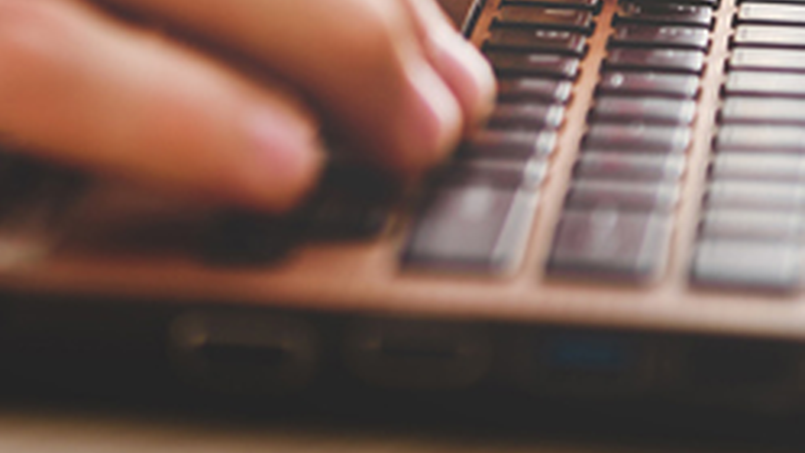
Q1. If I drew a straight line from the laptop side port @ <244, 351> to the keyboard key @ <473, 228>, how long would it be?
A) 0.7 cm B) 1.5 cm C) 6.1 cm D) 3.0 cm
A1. D

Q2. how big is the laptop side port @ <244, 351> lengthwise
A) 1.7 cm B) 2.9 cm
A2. A

